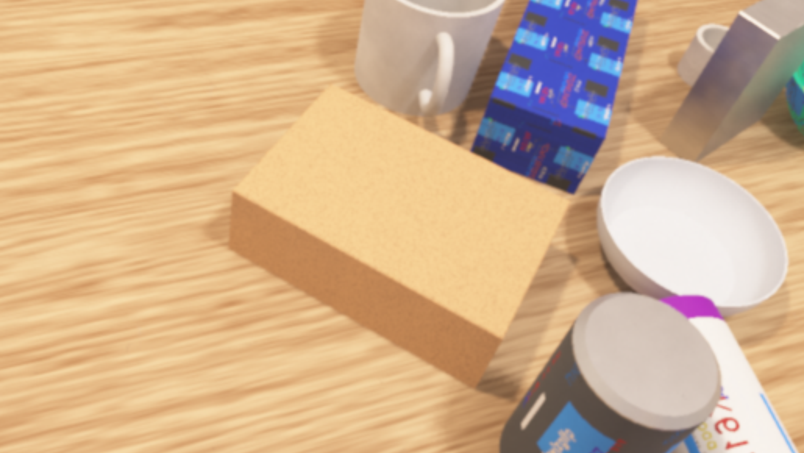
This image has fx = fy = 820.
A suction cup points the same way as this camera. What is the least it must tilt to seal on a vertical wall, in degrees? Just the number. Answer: 50
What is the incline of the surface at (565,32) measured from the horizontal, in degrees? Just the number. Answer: 0
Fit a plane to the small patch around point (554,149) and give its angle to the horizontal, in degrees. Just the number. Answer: 90
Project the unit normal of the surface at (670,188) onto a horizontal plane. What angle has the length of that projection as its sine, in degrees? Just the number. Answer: 57
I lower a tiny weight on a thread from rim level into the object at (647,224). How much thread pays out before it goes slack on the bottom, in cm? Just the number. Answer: 3
